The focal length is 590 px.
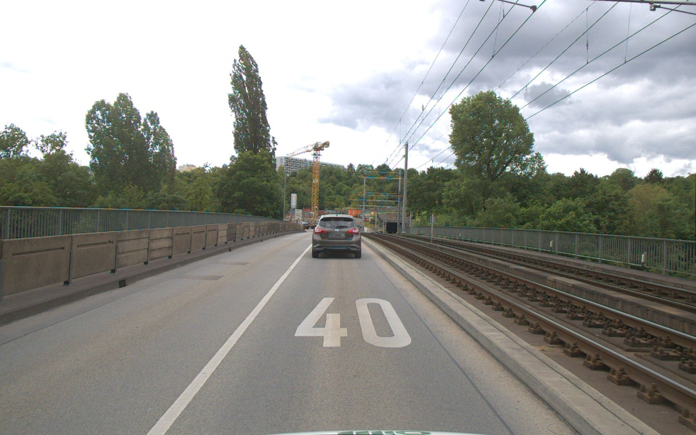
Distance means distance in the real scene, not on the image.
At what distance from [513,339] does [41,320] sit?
19.8 ft

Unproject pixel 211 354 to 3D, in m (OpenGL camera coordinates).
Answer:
(-1.51, -1.42, -6.23)

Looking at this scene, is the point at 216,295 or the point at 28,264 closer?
the point at 28,264

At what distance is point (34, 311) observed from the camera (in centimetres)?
814

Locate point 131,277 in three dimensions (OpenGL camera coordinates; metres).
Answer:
(-4.60, -1.25, -12.11)

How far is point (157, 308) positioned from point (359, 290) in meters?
4.09

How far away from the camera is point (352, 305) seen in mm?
9761

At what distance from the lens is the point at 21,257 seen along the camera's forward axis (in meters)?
8.47

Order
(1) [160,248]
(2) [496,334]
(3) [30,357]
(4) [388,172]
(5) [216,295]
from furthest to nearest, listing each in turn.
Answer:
(4) [388,172] → (1) [160,248] → (5) [216,295] → (2) [496,334] → (3) [30,357]

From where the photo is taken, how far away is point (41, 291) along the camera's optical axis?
9.09m

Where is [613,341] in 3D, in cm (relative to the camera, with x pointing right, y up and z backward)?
(347, -163, -783)

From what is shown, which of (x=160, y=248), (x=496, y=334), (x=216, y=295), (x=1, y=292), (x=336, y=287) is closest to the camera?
(x=496, y=334)

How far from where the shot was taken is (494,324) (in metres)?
7.49

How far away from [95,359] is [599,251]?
765 inches

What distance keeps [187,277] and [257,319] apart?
583cm

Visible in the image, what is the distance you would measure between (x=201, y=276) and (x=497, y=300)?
7073 millimetres

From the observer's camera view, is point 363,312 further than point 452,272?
No

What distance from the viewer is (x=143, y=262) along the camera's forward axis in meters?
14.4

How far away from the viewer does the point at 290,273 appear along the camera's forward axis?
1513 cm

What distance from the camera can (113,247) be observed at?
39.4 ft

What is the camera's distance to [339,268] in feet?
54.3

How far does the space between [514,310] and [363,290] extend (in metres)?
3.27

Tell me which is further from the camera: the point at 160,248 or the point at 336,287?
the point at 160,248
